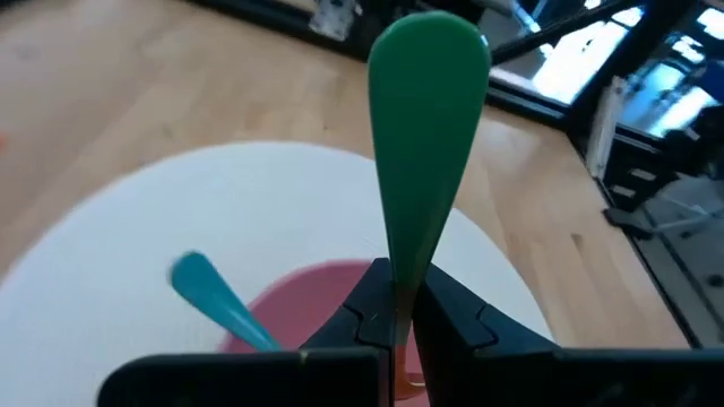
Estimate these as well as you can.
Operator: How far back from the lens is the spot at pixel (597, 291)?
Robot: ~35.9 cm.
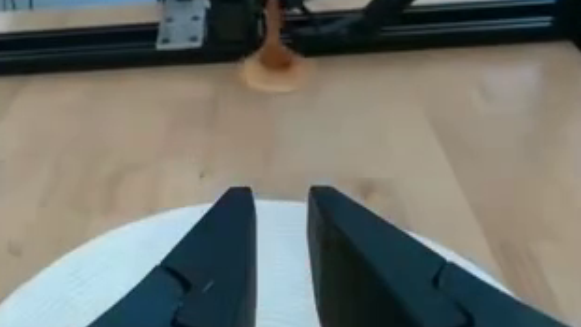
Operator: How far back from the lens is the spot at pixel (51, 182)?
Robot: ~48.9 cm.
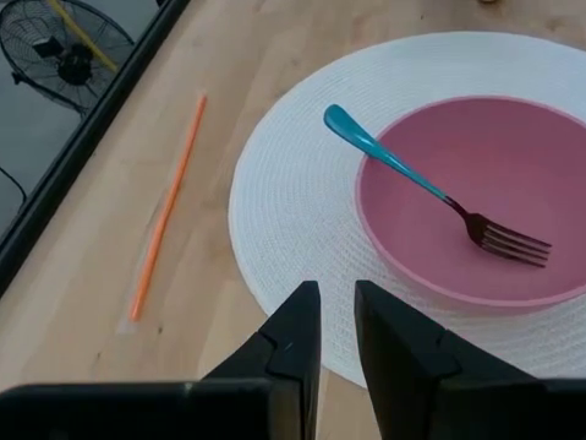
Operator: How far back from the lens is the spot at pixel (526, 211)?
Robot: ~26.7 cm.
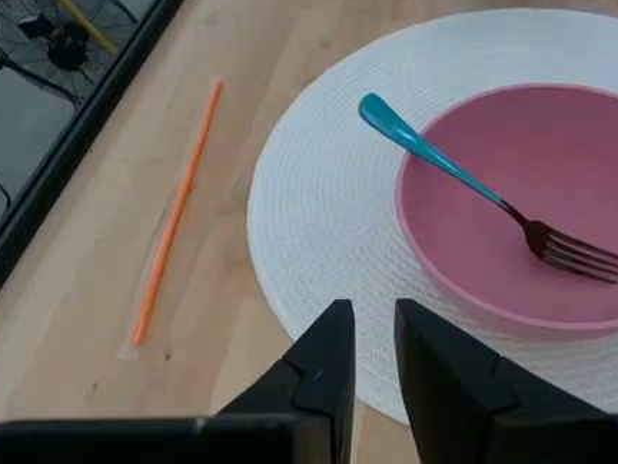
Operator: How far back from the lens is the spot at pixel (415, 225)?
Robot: ~24.1 cm.
